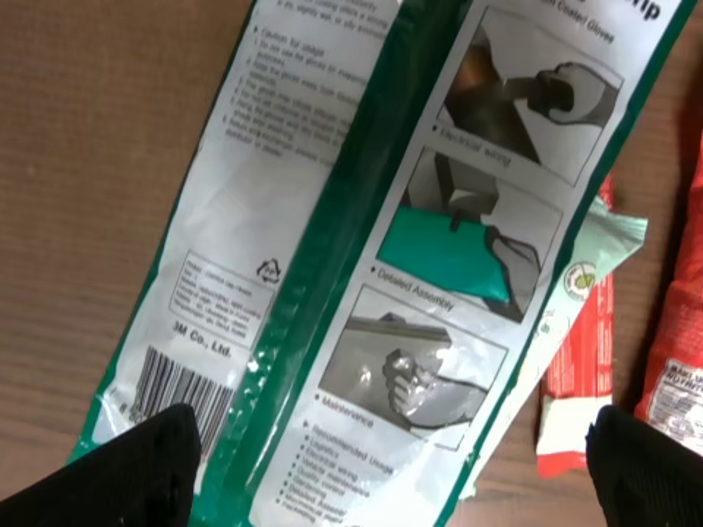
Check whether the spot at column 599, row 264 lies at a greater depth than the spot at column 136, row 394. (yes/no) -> No.
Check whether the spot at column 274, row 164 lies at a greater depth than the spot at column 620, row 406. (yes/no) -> No.
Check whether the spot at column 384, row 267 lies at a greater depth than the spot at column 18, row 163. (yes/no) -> No.
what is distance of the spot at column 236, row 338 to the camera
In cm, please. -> 16.4
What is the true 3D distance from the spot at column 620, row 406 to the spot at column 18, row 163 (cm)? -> 25.1
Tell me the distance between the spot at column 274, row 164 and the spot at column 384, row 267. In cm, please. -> 5.0
